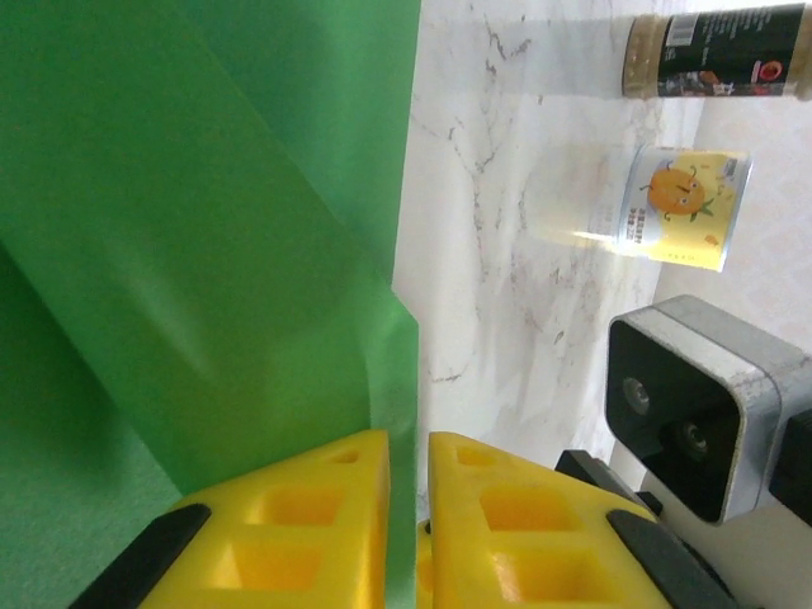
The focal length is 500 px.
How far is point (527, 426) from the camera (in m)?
0.239
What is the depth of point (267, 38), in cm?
7.0
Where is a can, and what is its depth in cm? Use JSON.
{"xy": [683, 196], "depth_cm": 29.3}
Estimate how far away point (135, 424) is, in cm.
6.8
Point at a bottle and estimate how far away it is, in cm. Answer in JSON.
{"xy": [751, 51], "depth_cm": 20.9}
